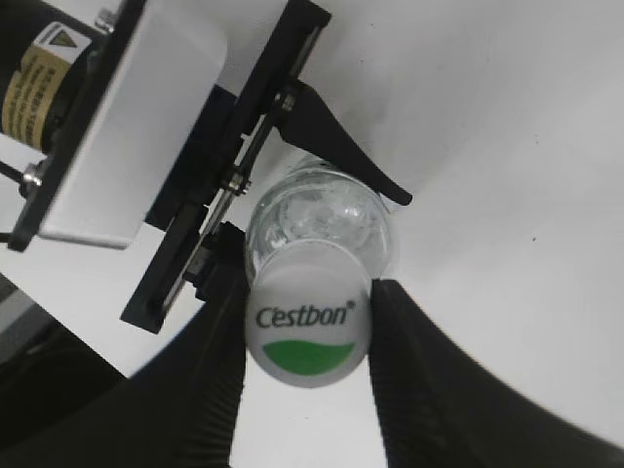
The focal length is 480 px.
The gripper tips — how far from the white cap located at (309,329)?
Something like 0.013 m.
